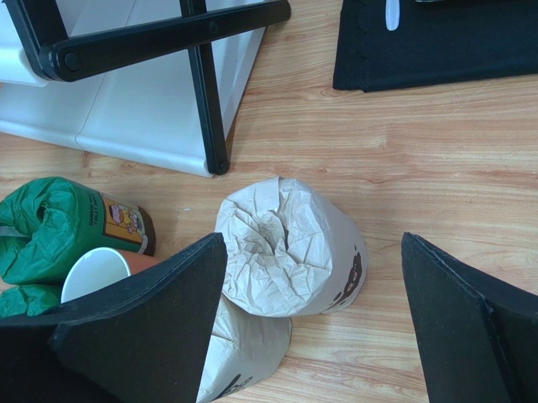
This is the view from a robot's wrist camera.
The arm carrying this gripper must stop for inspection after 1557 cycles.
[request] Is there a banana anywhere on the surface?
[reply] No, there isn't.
[request] How much more forward travel do the fingers need to be level with the tan rolls located at (287, 248)? Reply in plain English.
[reply] Close to 6 centimeters.
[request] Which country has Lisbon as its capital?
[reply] Portugal
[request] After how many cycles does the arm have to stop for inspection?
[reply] It has to stop for inspection after 1557 cycles.
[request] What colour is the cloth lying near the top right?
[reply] The cloth is black.
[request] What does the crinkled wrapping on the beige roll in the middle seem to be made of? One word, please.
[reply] Paper
